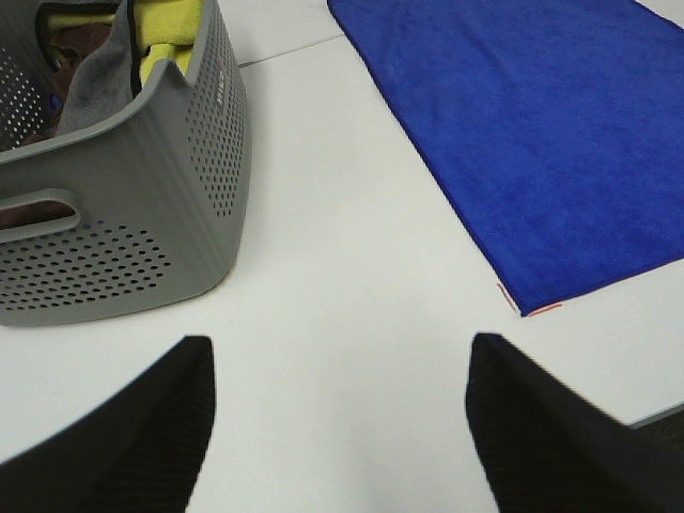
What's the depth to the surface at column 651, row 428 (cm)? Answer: 34.7 cm
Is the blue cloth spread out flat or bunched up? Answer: Spread out flat
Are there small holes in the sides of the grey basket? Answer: Yes, many small holes
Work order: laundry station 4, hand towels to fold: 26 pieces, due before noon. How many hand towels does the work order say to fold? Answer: The work order says to fold 26 pieces.
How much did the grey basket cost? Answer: I can't tell the basket's price from the photo.
